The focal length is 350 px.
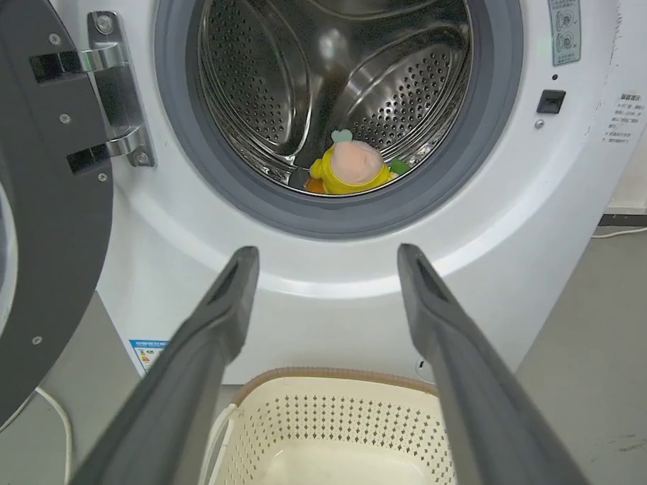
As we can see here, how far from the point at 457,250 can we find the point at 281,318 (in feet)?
0.815

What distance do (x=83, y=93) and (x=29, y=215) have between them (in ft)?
0.350

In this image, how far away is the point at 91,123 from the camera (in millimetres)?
293

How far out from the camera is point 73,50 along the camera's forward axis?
26.5cm

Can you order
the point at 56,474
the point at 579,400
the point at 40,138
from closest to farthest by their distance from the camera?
the point at 40,138, the point at 56,474, the point at 579,400

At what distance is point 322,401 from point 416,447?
0.153m

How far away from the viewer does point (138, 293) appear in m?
0.456

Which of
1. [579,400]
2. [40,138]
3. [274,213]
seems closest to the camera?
[40,138]

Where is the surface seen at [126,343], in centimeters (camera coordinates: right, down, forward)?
(-29.2, 15.0, 51.9)

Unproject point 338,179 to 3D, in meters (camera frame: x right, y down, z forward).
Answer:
(0.020, -0.092, 0.506)

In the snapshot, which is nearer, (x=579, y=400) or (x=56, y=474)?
(x=56, y=474)

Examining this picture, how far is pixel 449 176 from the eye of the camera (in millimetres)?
372

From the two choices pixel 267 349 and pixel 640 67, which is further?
pixel 267 349

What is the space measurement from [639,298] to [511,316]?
56.8 centimetres

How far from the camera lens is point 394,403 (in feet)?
1.522

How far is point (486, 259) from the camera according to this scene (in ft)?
1.351

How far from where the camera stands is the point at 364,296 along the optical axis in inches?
17.75

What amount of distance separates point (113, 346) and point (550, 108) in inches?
30.78

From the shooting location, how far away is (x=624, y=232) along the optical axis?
966 mm

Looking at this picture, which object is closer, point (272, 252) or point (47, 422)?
point (272, 252)

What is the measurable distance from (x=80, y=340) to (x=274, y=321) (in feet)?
1.484

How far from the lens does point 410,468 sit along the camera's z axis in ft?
1.632

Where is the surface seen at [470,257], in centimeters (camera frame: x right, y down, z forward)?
(17.7, 1.9, 41.4)
